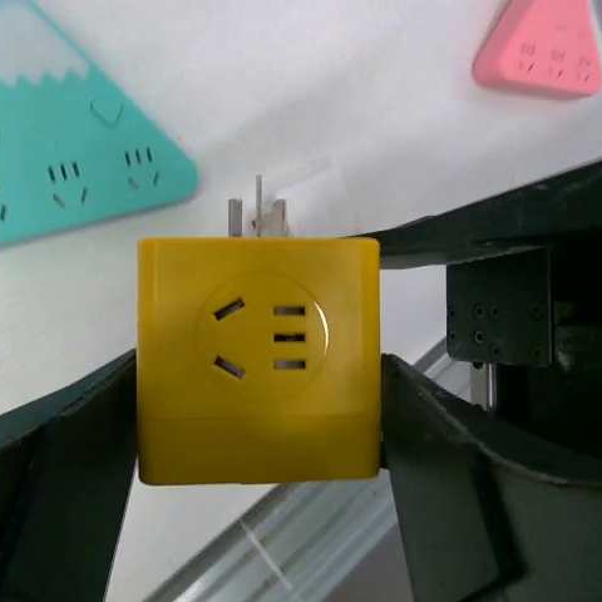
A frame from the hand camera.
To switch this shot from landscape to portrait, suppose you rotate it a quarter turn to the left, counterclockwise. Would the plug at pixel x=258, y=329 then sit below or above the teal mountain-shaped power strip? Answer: above
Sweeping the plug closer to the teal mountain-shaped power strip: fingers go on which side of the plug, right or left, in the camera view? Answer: right
